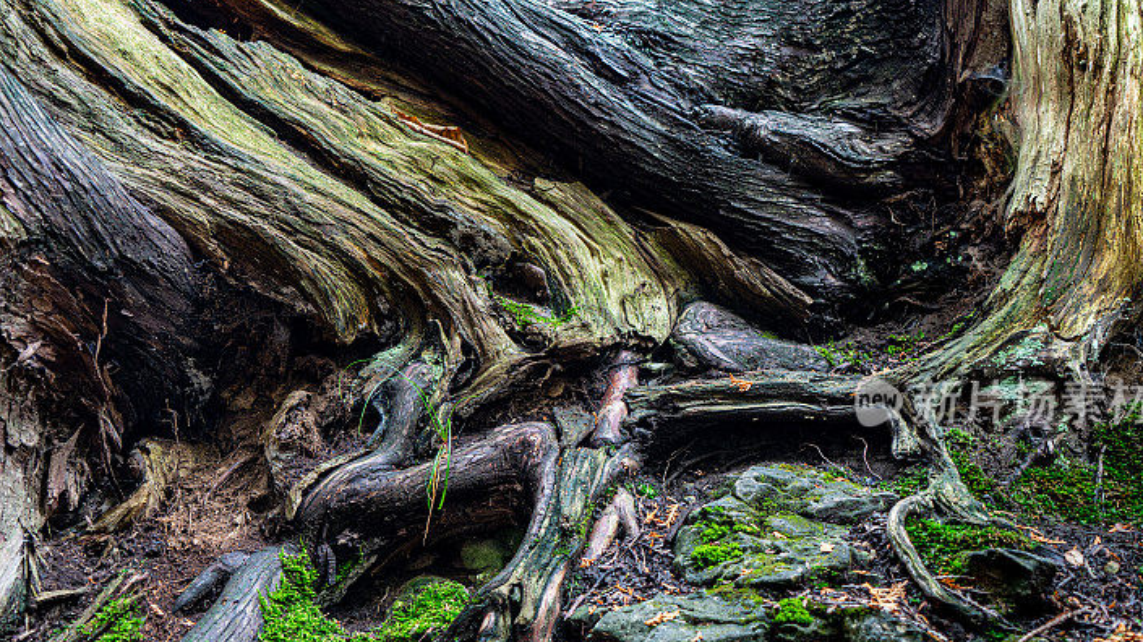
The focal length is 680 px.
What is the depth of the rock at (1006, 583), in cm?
275.6
